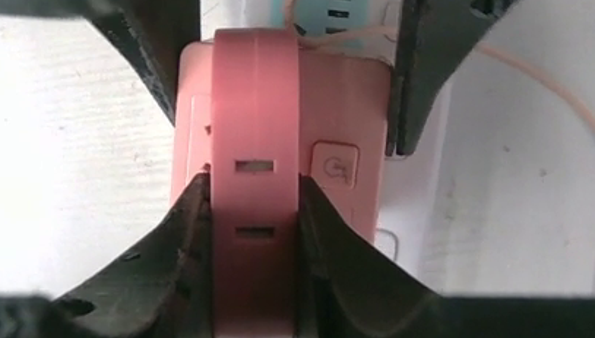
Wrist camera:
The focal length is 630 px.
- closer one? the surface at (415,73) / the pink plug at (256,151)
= pink plug at (256,151)
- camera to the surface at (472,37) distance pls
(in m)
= 0.132
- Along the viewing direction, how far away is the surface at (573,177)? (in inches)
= 9.7
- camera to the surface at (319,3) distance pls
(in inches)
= 8.3
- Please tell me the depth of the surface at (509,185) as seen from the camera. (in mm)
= 250
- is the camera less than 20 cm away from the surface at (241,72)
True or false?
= True
